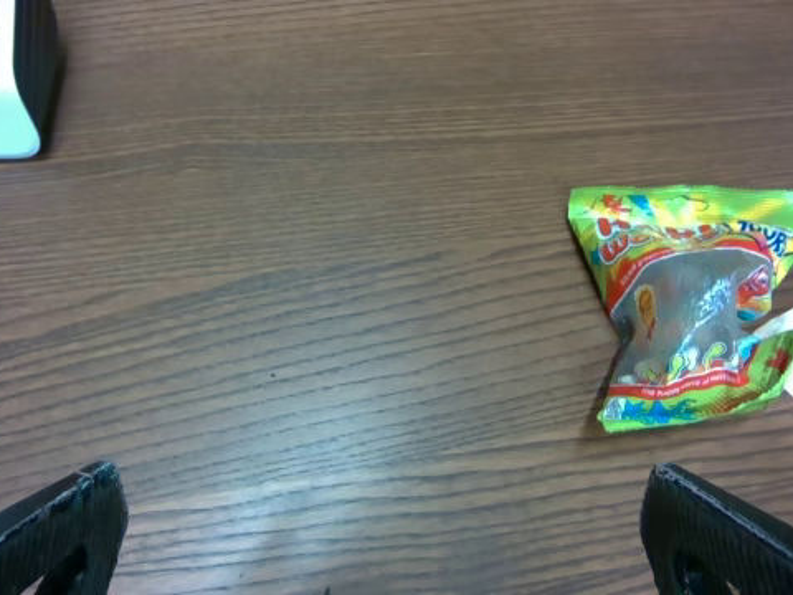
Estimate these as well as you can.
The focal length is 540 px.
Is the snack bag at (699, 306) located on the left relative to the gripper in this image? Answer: no
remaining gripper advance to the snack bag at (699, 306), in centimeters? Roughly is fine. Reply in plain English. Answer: The fingertips would draw even with the snack bag at (699, 306) after a forward move of 17 centimeters.
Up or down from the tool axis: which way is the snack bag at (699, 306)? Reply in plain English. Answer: In gripper coordinates, pointing straight at the snack bag at (699, 306) requires the gripper to move down.
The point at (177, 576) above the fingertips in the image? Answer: No.
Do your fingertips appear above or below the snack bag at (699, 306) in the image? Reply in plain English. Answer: The fingertips appear below the snack bag at (699, 306) in the image.
